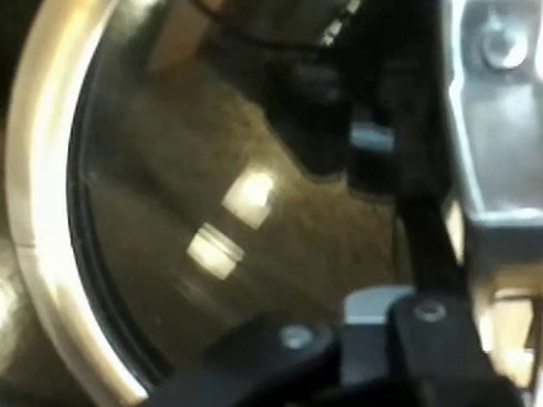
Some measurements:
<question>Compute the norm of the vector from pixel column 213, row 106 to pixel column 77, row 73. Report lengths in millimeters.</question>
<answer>About 32 mm.</answer>
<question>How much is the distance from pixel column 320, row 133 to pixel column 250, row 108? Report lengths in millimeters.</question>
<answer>About 15 mm.</answer>
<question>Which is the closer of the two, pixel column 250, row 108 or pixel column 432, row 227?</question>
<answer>Pixel column 432, row 227.</answer>
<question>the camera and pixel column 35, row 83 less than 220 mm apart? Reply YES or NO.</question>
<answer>YES.</answer>
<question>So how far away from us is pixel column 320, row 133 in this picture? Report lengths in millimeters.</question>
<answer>About 194 mm.</answer>
